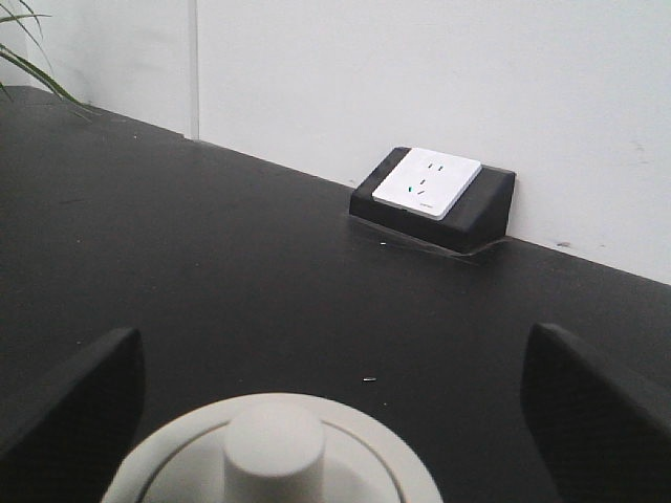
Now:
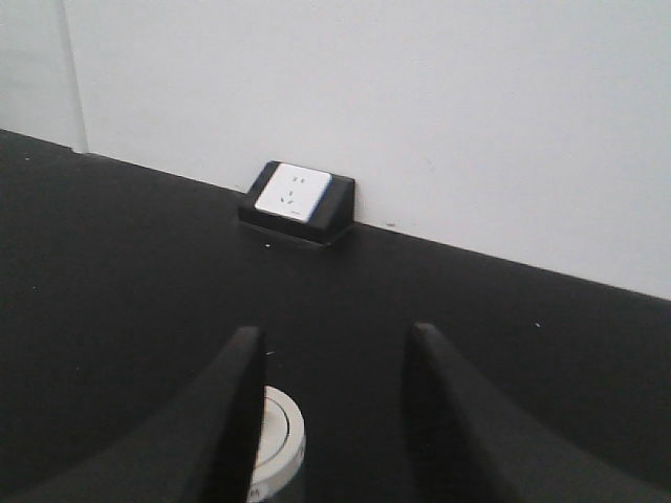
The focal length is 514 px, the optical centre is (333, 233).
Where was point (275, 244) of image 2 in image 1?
[393, 246]
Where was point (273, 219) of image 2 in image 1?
[395, 214]
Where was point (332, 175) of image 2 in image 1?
[483, 165]
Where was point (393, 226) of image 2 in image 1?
[567, 247]
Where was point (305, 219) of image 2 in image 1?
[439, 215]
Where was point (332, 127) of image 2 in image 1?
[493, 100]
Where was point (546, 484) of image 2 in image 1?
on the gripper
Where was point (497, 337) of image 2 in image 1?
out of view
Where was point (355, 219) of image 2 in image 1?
[510, 232]
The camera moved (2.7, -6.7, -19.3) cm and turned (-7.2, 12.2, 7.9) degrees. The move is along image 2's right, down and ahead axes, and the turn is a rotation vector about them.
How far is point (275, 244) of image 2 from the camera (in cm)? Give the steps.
Match in image 1: (393, 246)
Lens distortion: small
Without the rotation = (393, 246) rotated by (7.2, -12.2, -7.9) degrees = (280, 180)
Parallax in y = 180 - 244 = -64 px
Pixels from centre = 180 - 233 = -53 px
Depth = (focal length · move down - pixels from centre · move ahead) / parallax = (514 · (-6.7) - (-53) · (-19.3)) / (-64) = (-3443.8 - 1022.9) / (-64) = -4466.7 / (-64) = 69.8 cm
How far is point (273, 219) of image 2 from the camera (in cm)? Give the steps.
Match in image 1: (395, 214)
Lens distortion: small
Without the rotation = (395, 214) rotated by (7.2, -12.2, -7.9) degrees = (278, 148)
Parallax in y = 148 - 219 = -71 px
Pixels from centre = 148 - 233 = -85 px
Depth = (focal length · move down - pixels from centre · move ahead) / parallax = (514 · (-6.7) - (-85) · (-19.3)) / (-71) = (-3443.8 - 1640.5) / (-71) = -5084.3 / (-71) = 71.6 cm
